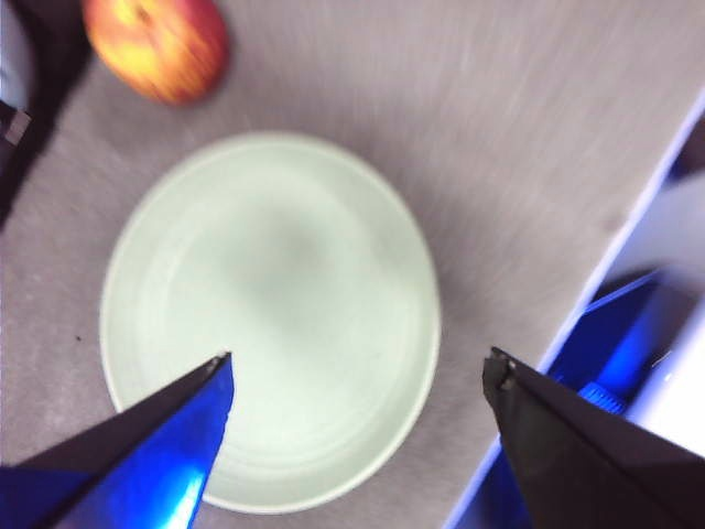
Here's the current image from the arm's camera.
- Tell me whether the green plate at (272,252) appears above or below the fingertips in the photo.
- above
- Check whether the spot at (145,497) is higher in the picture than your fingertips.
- no
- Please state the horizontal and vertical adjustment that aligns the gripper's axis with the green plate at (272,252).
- left by 0.053 m / down by 0.026 m
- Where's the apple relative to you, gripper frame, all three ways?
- left by 0.102 m / up by 0.087 m / forward by 0.173 m
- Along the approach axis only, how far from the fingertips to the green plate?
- ~0.168 m
